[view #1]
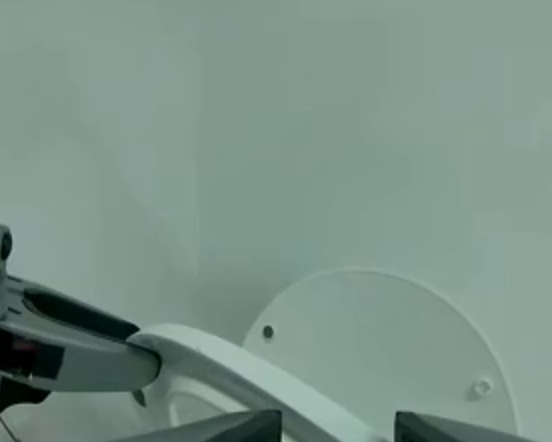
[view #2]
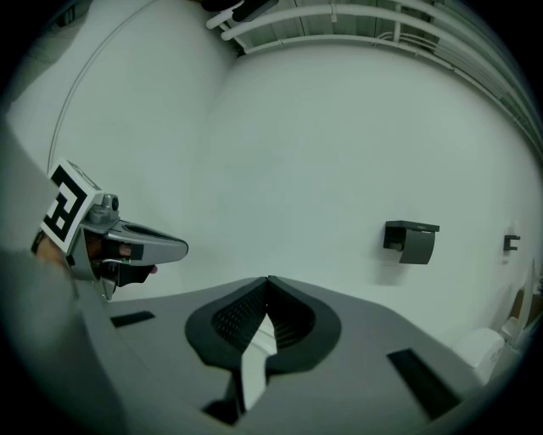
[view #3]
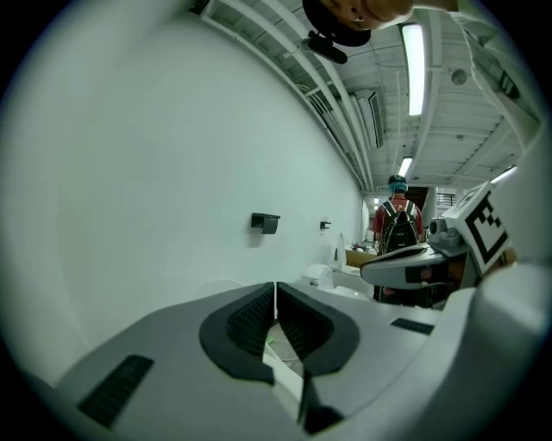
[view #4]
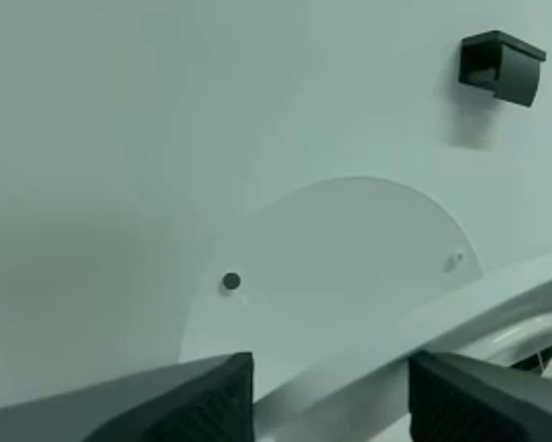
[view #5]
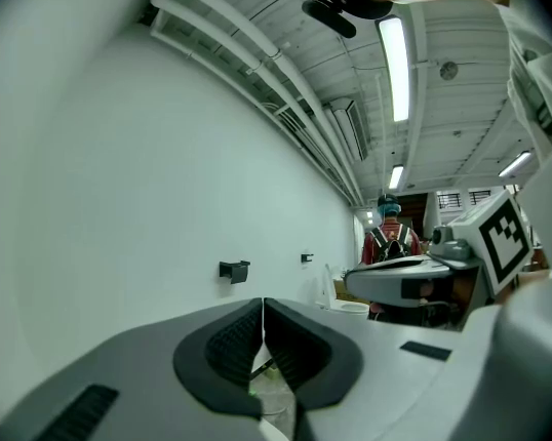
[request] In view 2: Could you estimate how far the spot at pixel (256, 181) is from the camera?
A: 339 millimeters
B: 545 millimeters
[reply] B
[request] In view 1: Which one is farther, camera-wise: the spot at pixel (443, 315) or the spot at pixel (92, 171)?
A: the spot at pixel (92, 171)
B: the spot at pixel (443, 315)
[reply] A
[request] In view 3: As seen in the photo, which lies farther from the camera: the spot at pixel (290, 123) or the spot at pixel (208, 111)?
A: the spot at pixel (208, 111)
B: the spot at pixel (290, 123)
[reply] B
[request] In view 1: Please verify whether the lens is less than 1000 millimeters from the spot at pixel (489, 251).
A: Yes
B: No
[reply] A
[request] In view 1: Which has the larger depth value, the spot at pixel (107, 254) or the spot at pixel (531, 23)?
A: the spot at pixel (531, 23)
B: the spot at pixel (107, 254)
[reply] B
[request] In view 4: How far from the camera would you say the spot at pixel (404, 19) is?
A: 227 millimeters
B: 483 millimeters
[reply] B
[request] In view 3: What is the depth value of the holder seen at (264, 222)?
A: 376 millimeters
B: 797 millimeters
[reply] B
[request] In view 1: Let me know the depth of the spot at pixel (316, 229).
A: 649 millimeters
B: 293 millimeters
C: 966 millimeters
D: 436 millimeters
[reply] A
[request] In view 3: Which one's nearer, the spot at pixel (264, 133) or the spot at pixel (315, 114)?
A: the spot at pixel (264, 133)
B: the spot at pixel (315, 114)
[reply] A
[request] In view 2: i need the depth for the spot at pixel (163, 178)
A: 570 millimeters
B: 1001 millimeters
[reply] A
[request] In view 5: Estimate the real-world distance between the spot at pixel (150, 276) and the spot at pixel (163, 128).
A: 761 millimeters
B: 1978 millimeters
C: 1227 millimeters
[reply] A
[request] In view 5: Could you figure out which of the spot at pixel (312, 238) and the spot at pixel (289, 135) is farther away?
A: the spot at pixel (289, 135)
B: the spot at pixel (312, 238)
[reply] B
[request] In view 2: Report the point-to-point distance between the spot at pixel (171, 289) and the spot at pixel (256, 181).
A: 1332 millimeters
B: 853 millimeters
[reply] B
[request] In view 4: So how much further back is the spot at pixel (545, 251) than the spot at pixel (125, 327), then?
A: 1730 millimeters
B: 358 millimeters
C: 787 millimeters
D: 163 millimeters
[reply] D
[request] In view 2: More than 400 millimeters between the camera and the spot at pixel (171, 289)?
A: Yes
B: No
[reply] A
